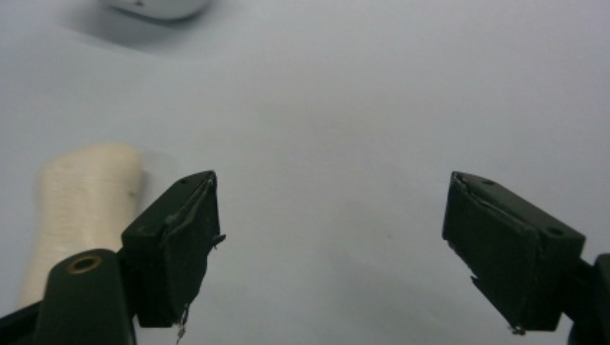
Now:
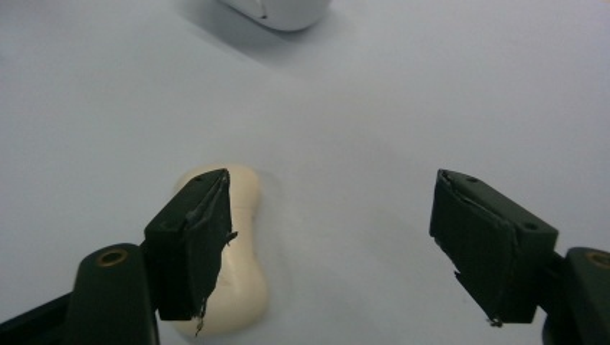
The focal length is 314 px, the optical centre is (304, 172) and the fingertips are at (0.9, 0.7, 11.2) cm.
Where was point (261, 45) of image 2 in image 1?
[148, 38]
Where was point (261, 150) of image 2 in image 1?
[148, 129]
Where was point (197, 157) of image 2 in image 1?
[79, 143]
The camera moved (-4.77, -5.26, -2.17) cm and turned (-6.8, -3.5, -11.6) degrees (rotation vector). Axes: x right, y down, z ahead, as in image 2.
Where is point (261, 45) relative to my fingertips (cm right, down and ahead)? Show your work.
Same point in image 1: (148, 38)
Lens distortion: small
With the camera's turn undone = (148, 38) rotated by (6.8, 3.5, 11.6) degrees = (197, -33)
Shift in y = -33 - 45 = -78 px
Pixels from centre = -33 - 172 = -205 px
Depth = (focal length · move down - pixels from centre · move ahead) / shift = (314 · (-5.26) - (-205) · (-2.17)) / (-78) = (-1651.64 - 444.85) / (-78) = -2096.49 / (-78) = 26.9 cm
Right of the camera = (x - centre x) · depth / focal length = (261 - 304) · 26.9 / 314 = -3.7 cm
Down from the camera = (y - centre y) · depth / focal length = (45 - 172) · 26.9 / 314 = -10.9 cm
From the fingertips = (right, down, depth) - fingertips = (-3.7, -10.9, 26.9) - (0.9, 0.7, 11.2) = (-4.6, -11.6, 15.7) cm
Between the fingers? no
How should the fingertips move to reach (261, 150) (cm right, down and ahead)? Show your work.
Same point in image 1: (148, 129)
Lens distortion: small
With the camera's turn undone = (148, 129) rotated by (6.8, 3.5, 11.6) degrees = (182, 63)
Shift in y = 63 - 150 = -87 px
Pixels from centre = 63 - 172 = -109 px
Depth = (focal length · move down - pixels from centre · move ahead) / shift = (314 · (-5.26) - (-109) · (-2.17)) / (-87) = (-1651.64 - 236.53) / (-87) = -1888.17 / (-87) = 21.7 cm
Right of the camera = (x - centre x) · depth / focal length = (261 - 304) · 21.7 / 314 = -3.0 cm
Down from the camera = (y - centre y) · depth / focal length = (150 - 172) · 21.7 / 314 = -1.5 cm
From the fingertips = (right, down, depth) - fingertips = (-3.0, -1.5, 21.7) - (0.9, 0.7, 11.2) = (-3.9, -2.2, 10.5) cm
Between the fingers? no
